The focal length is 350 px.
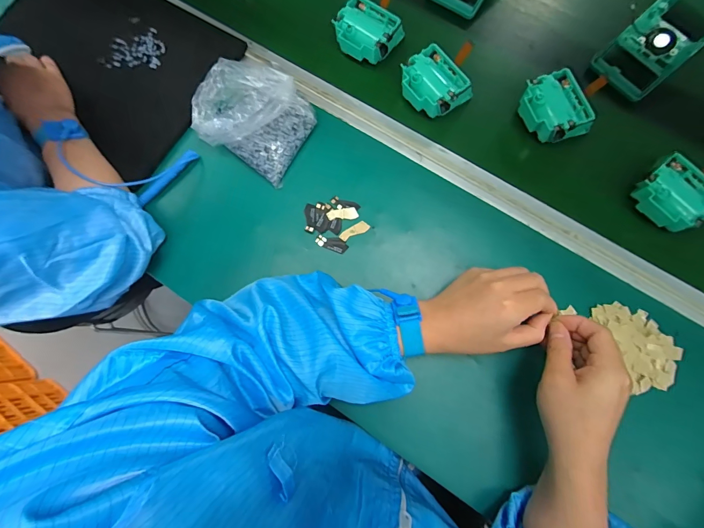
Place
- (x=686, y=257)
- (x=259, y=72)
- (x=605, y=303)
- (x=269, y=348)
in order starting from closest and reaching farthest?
(x=269, y=348), (x=605, y=303), (x=259, y=72), (x=686, y=257)

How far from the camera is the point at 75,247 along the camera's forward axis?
1.062 ft

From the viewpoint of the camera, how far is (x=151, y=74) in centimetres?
47.9

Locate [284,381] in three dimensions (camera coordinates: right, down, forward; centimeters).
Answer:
(-6.3, 10.9, 32.4)

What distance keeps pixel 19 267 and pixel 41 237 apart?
0.096 feet

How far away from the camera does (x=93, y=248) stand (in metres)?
0.337

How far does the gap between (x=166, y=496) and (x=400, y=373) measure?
0.720 feet

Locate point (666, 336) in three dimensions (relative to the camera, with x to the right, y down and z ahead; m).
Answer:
(0.345, 0.080, 0.380)

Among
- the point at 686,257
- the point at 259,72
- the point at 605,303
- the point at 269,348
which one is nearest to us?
the point at 269,348

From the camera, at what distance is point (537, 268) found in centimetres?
41.4

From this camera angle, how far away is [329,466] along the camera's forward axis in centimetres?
30.4

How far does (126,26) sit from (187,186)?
10.24 inches

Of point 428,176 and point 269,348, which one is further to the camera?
point 428,176

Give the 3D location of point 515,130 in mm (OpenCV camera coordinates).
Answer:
(212, -173, 449)

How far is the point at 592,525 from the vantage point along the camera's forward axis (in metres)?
0.300

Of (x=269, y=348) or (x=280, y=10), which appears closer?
(x=269, y=348)

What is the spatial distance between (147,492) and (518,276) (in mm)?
330

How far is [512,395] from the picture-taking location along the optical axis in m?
0.377

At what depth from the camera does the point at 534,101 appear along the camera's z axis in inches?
16.54

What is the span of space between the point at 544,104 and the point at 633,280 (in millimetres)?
230

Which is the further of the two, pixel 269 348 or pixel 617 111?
pixel 617 111

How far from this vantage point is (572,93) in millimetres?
414

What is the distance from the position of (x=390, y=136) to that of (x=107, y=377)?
1.305ft
